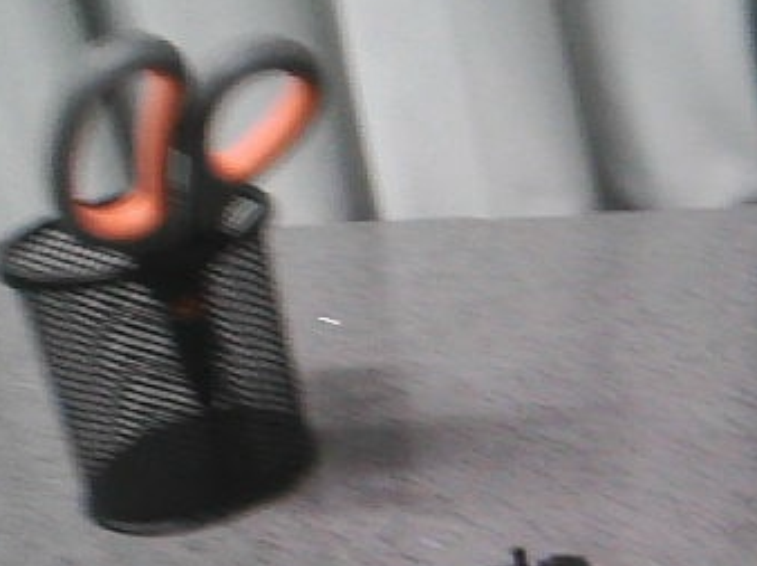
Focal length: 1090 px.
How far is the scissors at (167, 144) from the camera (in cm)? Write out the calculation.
Actual size ~ 6.7 cm
Edge pixels: (52, 140), (285, 150)
Size in the image = sqrt((285 - 52)**2 + (150 - 140)**2) = 233 px
Depth = focal length * actual size / size in the image = 1090 * 6.7 / 233 = 31.3 cm
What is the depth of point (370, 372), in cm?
46.4
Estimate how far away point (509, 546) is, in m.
0.340
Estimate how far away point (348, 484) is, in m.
0.384
